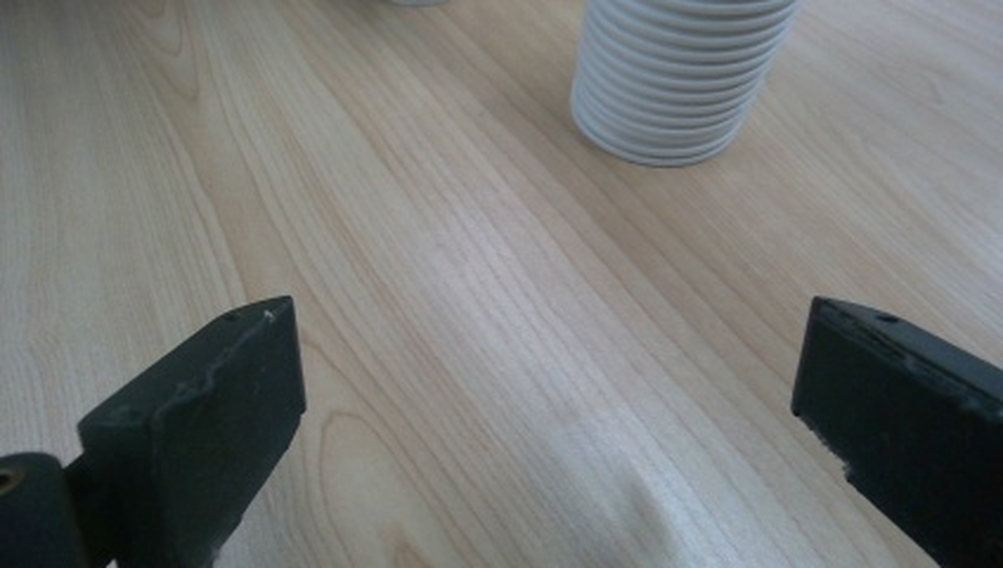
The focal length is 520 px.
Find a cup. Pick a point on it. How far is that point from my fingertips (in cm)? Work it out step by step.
Where the fingertips would meet: at (541, 313), depth: about 11.2 cm
Cup: at (677, 55), depth: about 16.6 cm
Forward = object depth - fingertip depth = 16.6 - 11.2 = 5.4 cm
Right of the fingertips: about 4.9 cm
Down from the fingertips: about -8.0 cm
Straight-line distance = sqrt(forward^2 + right^2 + down^2) = sqrt(5.4^2 + 4.9^2 + (-8.0)^2) = 10.8 cm
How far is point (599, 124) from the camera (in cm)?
20.4
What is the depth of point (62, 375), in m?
0.161
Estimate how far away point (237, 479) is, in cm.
7.0
